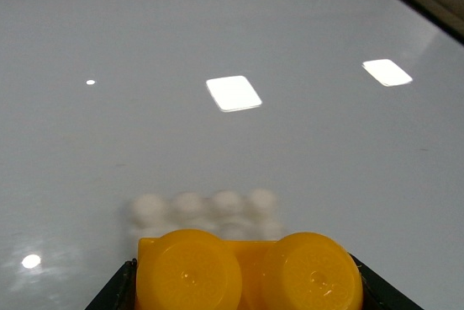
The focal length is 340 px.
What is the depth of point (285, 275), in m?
0.081
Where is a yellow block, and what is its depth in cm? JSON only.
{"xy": [212, 292], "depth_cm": 7.9}
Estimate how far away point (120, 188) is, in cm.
29.7
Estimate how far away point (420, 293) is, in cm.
27.4
